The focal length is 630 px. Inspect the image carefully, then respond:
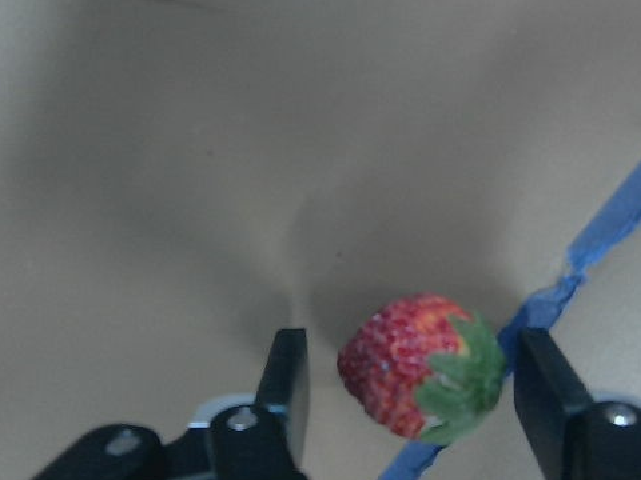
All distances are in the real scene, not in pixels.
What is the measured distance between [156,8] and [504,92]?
2.97 inches

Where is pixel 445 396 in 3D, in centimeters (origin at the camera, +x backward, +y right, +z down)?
(-12.4, 2.5, 3.1)

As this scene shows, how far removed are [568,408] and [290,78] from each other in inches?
3.41

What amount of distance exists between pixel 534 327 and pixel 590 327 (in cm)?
1.4

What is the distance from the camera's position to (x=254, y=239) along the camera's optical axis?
5.84 inches

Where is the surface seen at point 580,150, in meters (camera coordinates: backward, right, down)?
(-0.133, 0.057, -0.020)

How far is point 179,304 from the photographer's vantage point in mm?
157

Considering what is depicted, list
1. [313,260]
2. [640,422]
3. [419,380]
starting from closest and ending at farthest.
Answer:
1. [640,422]
2. [419,380]
3. [313,260]

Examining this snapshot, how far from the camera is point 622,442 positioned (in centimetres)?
9.8

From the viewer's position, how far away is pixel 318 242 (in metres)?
0.147

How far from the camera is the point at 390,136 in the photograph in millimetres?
136

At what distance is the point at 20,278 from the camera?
159mm

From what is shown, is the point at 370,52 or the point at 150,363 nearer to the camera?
the point at 370,52

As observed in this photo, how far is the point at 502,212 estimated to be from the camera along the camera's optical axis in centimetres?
14.0

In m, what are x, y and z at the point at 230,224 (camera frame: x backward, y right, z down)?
(-0.148, -0.021, -0.004)

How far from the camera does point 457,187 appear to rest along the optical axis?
0.455 feet

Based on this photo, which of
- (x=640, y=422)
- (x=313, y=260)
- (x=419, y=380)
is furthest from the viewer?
(x=313, y=260)

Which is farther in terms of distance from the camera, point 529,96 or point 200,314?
point 200,314

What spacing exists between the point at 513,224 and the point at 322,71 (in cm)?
5.5

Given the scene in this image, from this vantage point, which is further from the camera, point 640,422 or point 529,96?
point 529,96

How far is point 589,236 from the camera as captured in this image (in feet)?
0.458

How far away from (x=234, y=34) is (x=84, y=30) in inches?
1.27
